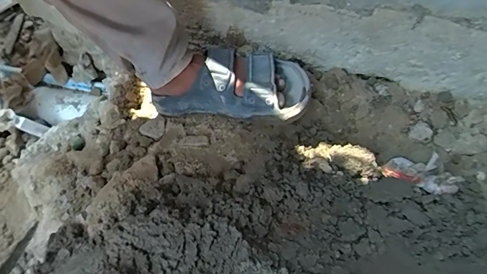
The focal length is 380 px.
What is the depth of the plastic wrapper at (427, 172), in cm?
54.6
